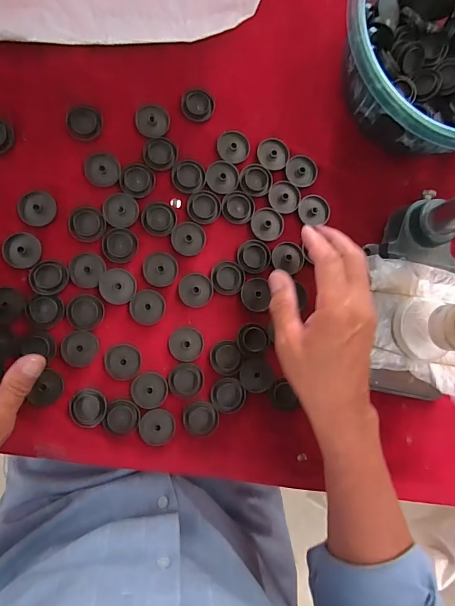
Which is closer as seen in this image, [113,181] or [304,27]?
[113,181]

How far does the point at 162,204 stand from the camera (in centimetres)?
36.5

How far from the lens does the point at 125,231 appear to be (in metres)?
0.36

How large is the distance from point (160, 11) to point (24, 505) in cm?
52.6

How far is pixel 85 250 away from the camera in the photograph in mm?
354

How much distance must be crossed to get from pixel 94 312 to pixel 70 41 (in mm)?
259

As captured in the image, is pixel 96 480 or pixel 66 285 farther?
pixel 96 480

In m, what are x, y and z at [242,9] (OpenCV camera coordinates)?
(0.015, -0.297, 0.378)

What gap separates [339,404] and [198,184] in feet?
0.80

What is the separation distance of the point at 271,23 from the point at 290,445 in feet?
1.44

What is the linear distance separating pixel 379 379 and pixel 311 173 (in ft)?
0.72

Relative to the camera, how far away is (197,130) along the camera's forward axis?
37.7 centimetres

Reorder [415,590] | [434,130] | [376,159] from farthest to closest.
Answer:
1. [376,159]
2. [434,130]
3. [415,590]

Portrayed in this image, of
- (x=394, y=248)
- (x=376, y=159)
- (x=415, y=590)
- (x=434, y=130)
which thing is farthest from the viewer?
(x=376, y=159)

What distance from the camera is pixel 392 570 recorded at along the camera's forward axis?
28.6 centimetres

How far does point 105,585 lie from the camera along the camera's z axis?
11.24 inches

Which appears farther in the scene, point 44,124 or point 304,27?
point 304,27

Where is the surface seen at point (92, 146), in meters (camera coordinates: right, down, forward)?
(-0.131, -0.151, 0.361)

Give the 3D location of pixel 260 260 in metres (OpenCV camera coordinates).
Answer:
(0.033, -0.043, 0.374)

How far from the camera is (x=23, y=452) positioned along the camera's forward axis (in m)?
0.33

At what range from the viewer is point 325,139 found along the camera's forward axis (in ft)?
1.30

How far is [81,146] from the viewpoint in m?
0.36

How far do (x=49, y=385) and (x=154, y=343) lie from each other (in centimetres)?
9.9
